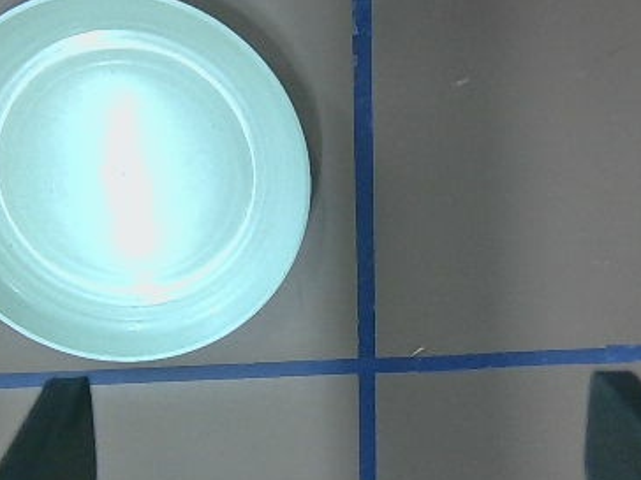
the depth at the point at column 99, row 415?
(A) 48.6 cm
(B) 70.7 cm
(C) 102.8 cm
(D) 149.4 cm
A

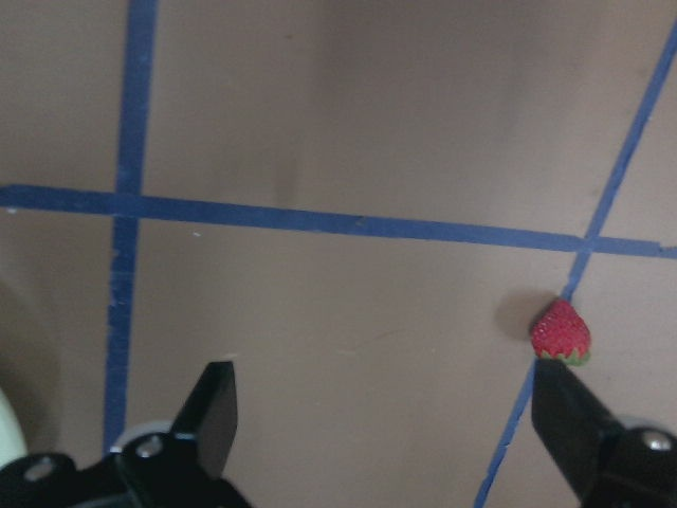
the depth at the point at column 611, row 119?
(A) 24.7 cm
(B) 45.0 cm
A

